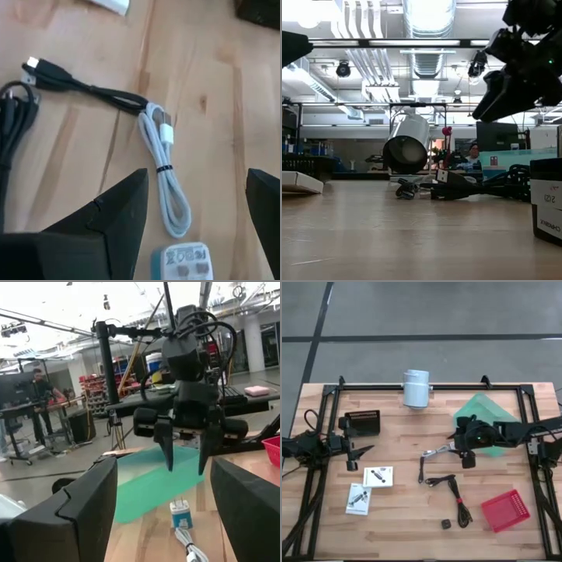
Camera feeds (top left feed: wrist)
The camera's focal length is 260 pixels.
Sighting down the gripper, is the small pale charger plug at pixel (181,260) within 50 millimeters of that line?
no
Along the approach axis only, how far from the fingertips to the small pale charger plug at pixel (181,260)? Tell me briefly.
The small pale charger plug at pixel (181,260): 30 millimeters.
